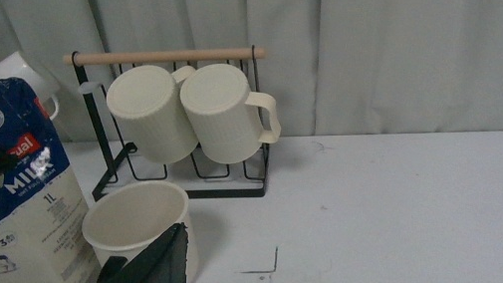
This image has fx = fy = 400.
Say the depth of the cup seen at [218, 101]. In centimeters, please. 41.8 centimeters
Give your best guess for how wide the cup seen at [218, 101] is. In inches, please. 3.4 inches
